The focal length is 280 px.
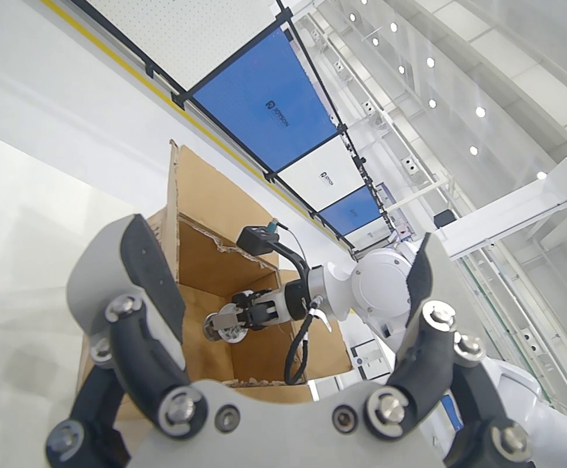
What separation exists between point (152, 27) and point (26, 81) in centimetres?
103.0

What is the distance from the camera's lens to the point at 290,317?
1.244ft

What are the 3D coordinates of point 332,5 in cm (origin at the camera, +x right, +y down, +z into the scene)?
(122.5, -576.9, 662.9)

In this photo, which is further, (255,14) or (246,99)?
(246,99)

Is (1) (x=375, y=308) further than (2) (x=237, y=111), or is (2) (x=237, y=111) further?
(2) (x=237, y=111)

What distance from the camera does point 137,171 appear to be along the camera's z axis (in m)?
1.53

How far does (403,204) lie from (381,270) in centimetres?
660.5

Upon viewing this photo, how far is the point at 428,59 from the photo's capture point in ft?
18.80

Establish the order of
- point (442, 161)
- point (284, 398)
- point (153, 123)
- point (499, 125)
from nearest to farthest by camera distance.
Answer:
point (284, 398), point (153, 123), point (499, 125), point (442, 161)

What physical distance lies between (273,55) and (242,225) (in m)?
2.23

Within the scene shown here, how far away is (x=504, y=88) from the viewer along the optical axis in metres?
4.68

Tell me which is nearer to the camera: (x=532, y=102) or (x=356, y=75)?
(x=532, y=102)

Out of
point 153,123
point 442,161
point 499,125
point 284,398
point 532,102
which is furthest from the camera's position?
point 442,161

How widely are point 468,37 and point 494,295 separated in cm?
541.0

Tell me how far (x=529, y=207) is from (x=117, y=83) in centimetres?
559.5

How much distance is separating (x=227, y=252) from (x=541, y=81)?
20.459 feet

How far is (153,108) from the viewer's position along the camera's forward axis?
1.96 metres

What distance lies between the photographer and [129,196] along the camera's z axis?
1397 mm

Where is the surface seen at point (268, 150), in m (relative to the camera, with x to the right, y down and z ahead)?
(-0.162, -0.934, 3.085)

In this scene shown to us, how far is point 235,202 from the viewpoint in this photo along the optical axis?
1.789 feet

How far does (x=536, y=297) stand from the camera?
226.12 inches

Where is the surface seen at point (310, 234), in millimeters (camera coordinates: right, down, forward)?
(390, 8, 3957)

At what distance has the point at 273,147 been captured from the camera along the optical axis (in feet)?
10.09
